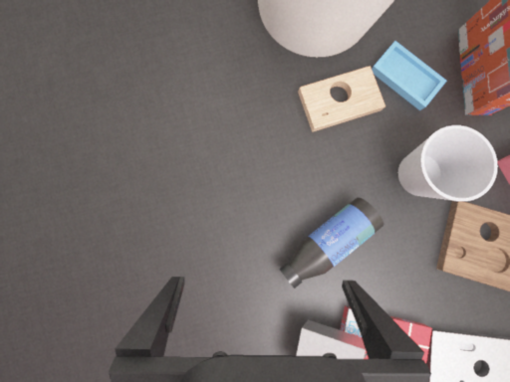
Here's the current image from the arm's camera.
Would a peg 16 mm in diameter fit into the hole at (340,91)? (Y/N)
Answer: Y
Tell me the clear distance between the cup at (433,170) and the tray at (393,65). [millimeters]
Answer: 59 mm
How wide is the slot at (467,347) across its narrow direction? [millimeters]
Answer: 10 mm
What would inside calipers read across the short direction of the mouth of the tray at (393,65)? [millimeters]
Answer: 38 mm
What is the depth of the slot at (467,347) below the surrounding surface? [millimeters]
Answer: 5 mm
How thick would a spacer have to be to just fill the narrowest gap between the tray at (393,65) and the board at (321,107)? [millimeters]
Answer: 6 mm
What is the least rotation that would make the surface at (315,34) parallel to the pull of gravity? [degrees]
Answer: 8 deg
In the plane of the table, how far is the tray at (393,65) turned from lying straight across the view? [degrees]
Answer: 40 deg
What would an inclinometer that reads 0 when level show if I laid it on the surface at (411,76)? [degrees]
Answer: 0 deg
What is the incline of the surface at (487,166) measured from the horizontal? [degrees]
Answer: 80 deg
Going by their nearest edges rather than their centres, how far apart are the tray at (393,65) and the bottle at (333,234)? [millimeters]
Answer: 163 mm
